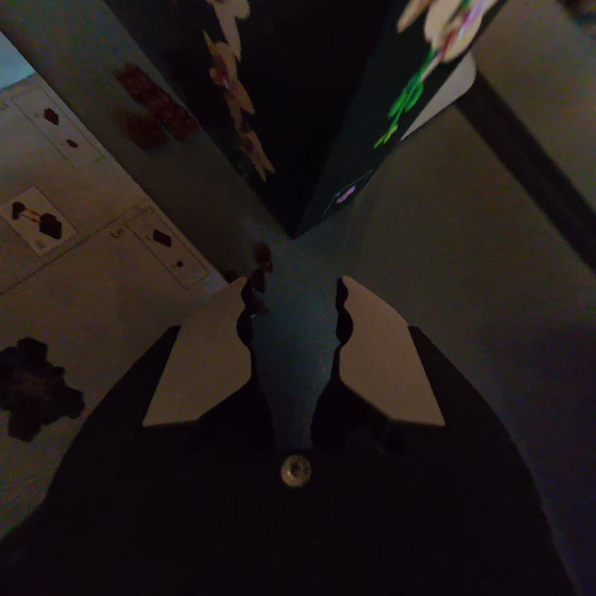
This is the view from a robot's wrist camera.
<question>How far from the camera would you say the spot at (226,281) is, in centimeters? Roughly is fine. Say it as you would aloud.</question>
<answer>Sixteen centimetres</answer>
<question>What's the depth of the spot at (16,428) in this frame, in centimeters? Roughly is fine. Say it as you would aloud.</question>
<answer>Thirteen centimetres</answer>
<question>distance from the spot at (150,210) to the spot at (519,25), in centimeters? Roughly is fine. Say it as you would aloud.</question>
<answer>Thirty-eight centimetres</answer>
